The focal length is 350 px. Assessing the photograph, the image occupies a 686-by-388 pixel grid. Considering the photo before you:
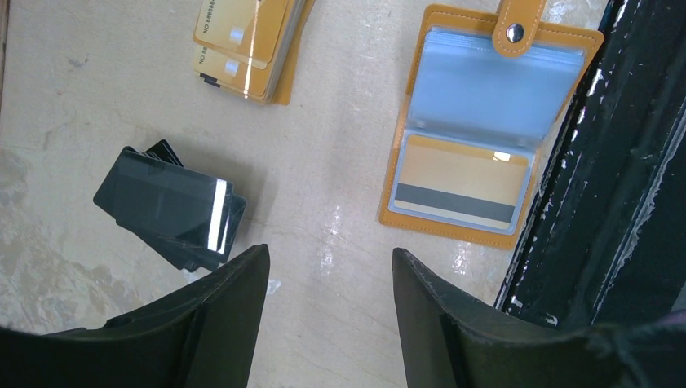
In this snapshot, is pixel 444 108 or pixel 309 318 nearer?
pixel 444 108

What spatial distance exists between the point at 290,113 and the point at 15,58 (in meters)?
0.226

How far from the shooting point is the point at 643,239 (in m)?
0.245

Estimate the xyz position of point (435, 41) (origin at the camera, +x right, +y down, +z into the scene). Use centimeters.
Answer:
(5.5, -9.2, 20.9)

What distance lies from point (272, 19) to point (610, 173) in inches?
10.01

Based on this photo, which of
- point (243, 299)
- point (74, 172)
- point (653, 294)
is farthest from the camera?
point (74, 172)

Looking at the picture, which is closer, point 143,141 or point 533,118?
point 533,118

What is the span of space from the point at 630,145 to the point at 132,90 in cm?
37.0

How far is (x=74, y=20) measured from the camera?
0.270 m

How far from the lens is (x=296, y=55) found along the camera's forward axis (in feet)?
0.839

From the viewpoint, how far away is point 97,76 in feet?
0.907

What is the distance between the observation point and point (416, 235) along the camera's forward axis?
0.887 feet

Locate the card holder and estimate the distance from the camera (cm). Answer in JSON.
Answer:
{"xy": [470, 161], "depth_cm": 25.0}

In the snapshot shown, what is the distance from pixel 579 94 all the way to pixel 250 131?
0.782 feet

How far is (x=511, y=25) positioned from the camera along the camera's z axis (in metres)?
0.186

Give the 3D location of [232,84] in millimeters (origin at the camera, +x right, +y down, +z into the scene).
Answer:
(-74, -74, 238)

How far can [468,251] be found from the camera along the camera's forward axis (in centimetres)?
26.9

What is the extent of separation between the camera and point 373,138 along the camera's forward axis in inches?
10.28
